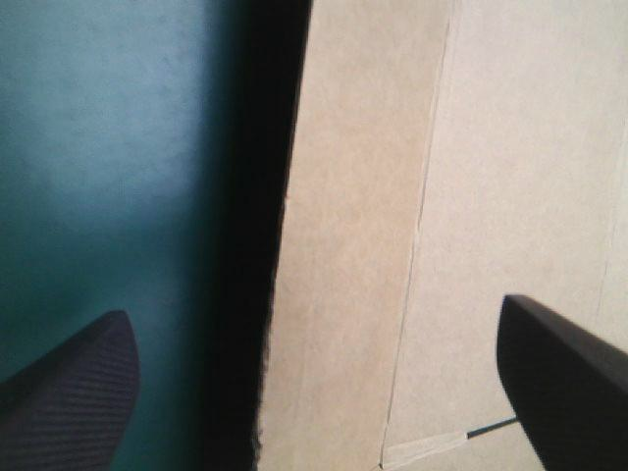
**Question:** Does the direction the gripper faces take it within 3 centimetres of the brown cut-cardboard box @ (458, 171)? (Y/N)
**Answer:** N.

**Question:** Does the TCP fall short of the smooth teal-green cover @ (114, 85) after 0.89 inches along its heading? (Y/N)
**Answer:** Y.

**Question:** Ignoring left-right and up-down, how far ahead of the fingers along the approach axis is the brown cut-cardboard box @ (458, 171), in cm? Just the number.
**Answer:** 13.0

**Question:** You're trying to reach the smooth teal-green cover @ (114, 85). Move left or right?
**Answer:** left

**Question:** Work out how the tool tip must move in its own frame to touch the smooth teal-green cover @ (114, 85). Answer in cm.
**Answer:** left by 6.0; up by 5.5; forward by 5.1

